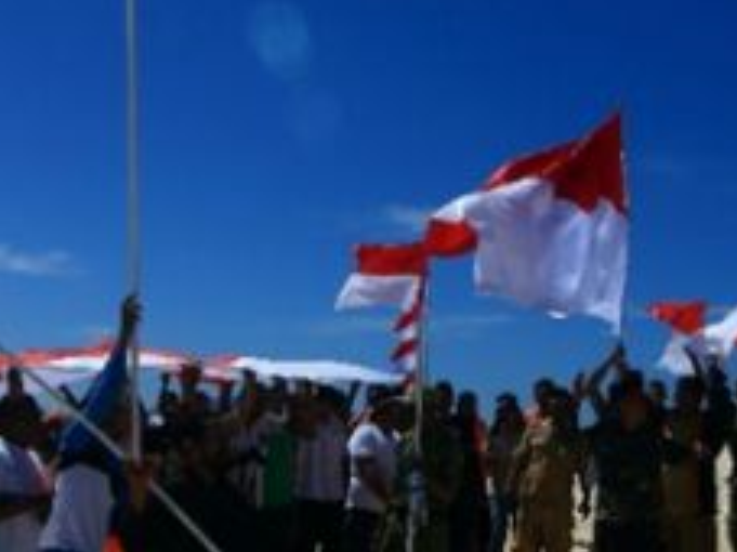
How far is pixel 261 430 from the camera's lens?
10.9m

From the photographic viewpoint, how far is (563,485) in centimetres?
1145

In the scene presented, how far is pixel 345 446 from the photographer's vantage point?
429 inches

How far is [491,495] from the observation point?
13152 millimetres

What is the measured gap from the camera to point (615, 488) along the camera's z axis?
8621 mm

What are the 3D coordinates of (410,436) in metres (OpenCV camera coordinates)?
(0.32, 1.23, 9.32)

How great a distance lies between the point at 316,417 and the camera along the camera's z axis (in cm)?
1081

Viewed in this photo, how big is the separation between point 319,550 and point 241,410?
7.84 feet

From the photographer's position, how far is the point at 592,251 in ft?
27.8

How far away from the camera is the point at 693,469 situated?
1026cm

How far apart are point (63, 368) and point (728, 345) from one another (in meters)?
7.76

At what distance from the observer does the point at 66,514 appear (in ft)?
20.6

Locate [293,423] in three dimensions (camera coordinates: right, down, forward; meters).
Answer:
(-0.65, 1.31, 10.77)

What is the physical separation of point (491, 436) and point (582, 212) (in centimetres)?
591

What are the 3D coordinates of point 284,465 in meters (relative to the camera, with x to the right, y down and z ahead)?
(-0.71, 1.62, 10.38)

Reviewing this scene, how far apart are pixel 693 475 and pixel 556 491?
1.61m
